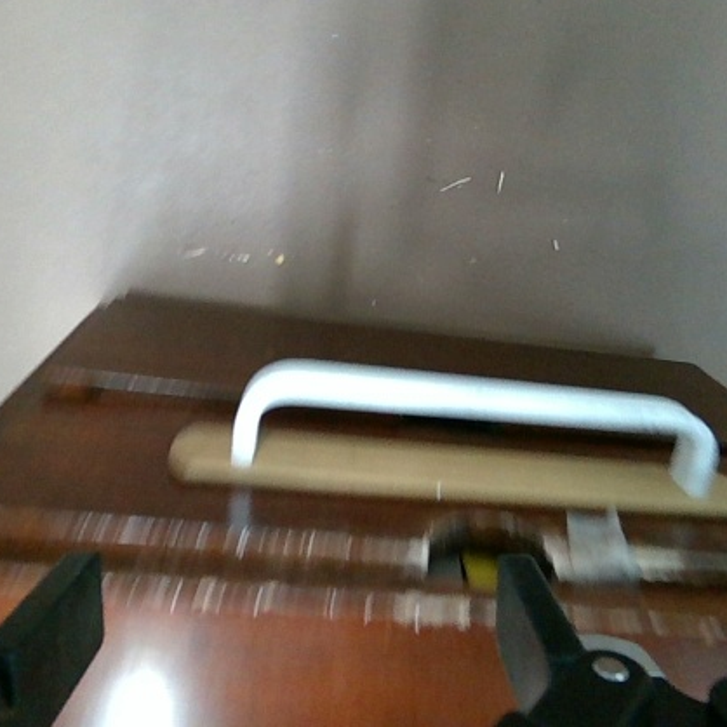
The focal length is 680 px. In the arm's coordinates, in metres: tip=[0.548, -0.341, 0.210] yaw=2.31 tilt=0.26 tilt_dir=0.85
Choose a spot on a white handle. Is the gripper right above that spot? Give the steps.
White handle: pixel (308, 383)
Spot straight below the gripper: (304, 453)
Error right in the picture: about 0.002 m
Error up in the picture: about 0.023 m
Picture right, in the arm's axes = (cos(yaw), sin(yaw)) = (cos(2.31), sin(2.31)) = (-0.674, 0.739)
Picture up, in the arm's axes = (-sin(yaw), cos(yaw)) = (-0.739, -0.674)
Move = error right * picture right + error up * picture up = 0.002 * (-0.674, 0.739) + 0.023 * (-0.739, -0.674) = (-0.018, -0.014) m
Goal = tip + move = (0.548, -0.341) + (-0.018, -0.014) = (0.530, -0.355) m
Length of the move = sqrt((-0.018)^2 + (-0.014)^2) = 0.023 m
Lined up (within 0.02 m)? 0.023 >= 0.02, so no
